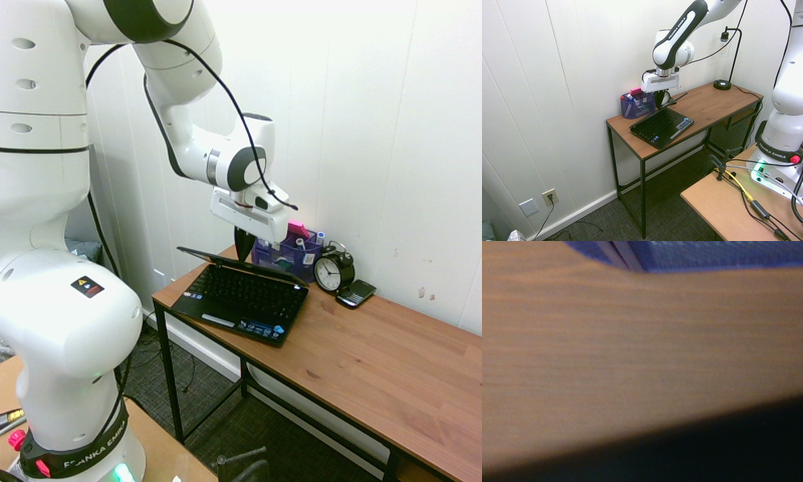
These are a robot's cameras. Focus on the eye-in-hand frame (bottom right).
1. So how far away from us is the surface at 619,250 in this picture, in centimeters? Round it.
24 cm.
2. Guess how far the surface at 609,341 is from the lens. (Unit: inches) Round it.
11 in.
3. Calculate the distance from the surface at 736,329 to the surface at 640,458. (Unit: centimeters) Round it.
7 cm.
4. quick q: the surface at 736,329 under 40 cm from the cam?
Yes.
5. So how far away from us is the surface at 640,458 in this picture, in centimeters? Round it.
24 cm.
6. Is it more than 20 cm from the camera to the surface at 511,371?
Yes.
